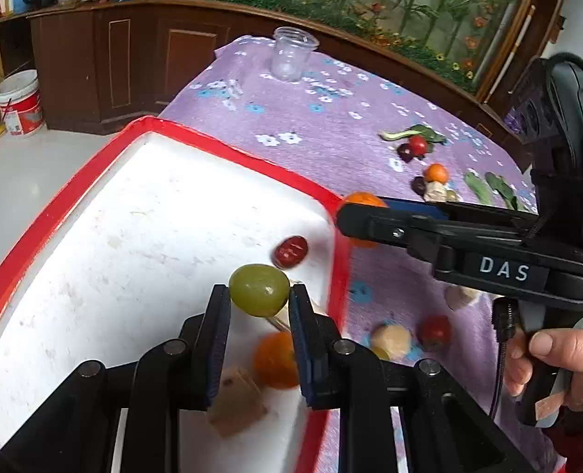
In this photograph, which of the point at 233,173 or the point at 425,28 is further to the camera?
the point at 425,28

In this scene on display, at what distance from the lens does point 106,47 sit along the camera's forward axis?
879 mm

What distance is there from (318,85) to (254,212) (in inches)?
13.65

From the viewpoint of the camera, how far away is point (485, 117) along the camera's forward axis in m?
1.256

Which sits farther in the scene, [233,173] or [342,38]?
[342,38]

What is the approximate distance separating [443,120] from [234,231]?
0.649 meters

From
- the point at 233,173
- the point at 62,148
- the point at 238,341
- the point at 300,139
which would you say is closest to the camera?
the point at 238,341

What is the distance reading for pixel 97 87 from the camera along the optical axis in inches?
39.54

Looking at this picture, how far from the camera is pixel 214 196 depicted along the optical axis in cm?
22.8

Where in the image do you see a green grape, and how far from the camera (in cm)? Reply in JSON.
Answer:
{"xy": [259, 289], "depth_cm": 11.5}

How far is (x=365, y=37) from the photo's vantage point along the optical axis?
1069mm

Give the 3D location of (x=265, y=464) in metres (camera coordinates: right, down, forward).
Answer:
(-0.010, 0.134, 0.127)

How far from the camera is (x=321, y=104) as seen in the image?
0.415m

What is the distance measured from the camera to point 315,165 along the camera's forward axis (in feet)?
1.035

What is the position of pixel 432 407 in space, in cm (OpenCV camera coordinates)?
(3.7, 4.3, 5.6)

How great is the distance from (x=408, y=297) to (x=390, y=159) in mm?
210

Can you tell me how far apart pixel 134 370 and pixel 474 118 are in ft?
5.941

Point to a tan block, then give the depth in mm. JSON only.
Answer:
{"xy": [237, 401], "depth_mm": 116}

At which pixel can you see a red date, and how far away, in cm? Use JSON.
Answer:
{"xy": [291, 251], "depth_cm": 20.5}

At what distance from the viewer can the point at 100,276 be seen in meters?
0.154
